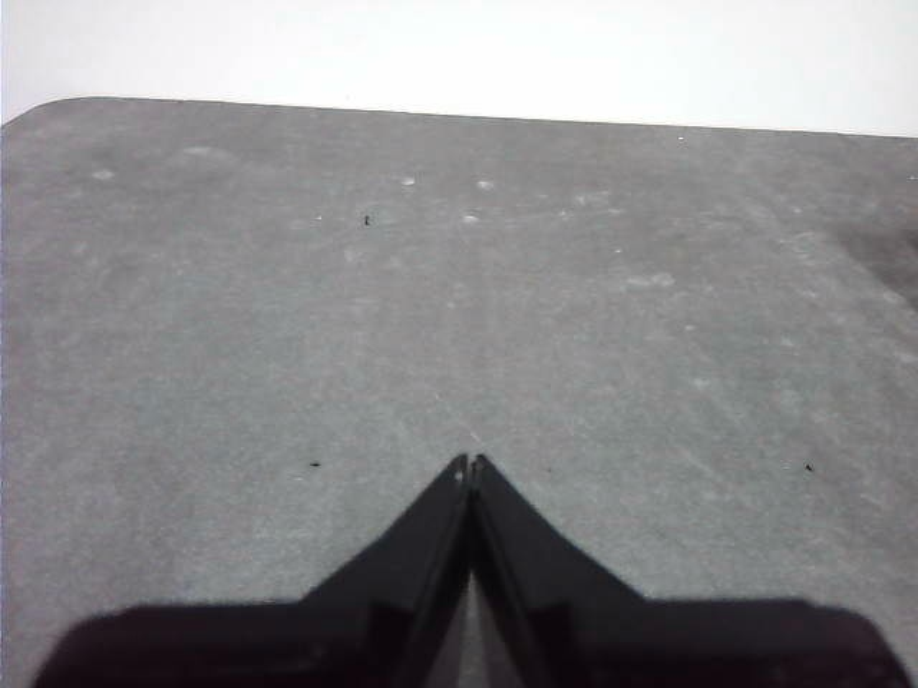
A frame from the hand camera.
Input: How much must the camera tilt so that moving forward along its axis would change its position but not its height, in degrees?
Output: Around 35°
